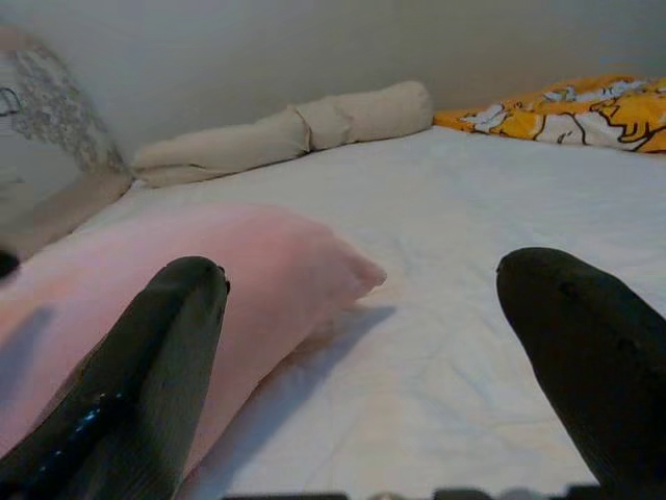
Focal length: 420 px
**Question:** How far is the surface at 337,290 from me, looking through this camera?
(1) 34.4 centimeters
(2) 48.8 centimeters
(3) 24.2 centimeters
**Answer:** (1) 34.4 centimeters

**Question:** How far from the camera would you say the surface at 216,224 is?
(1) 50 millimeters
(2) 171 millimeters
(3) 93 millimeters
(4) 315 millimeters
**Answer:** (4) 315 millimeters

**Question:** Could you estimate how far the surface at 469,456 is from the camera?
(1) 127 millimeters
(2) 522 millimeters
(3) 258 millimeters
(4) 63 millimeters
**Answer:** (3) 258 millimeters

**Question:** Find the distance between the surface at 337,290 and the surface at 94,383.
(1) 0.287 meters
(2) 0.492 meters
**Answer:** (1) 0.287 meters

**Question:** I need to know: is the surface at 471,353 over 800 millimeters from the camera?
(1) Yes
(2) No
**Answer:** (2) No

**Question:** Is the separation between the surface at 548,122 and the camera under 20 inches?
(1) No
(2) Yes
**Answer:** (1) No

